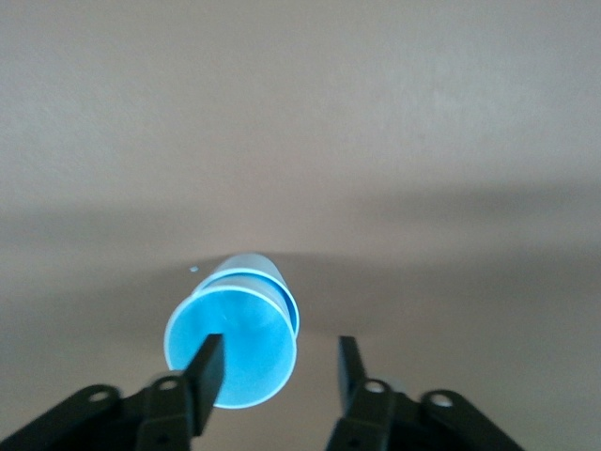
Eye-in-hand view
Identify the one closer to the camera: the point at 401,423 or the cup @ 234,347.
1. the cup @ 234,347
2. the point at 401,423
2. the point at 401,423

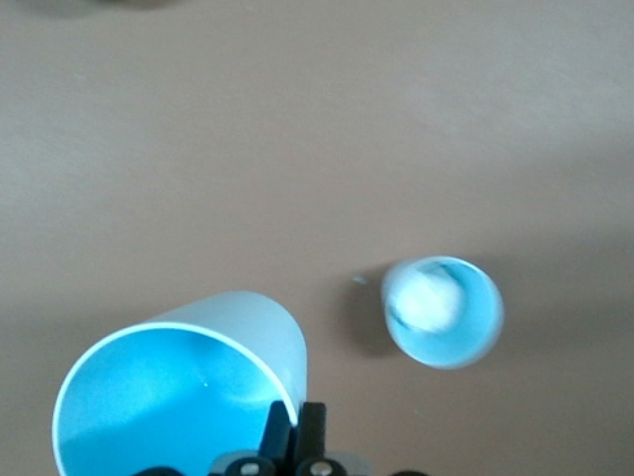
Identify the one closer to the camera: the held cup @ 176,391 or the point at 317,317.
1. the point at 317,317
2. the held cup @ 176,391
2. the held cup @ 176,391

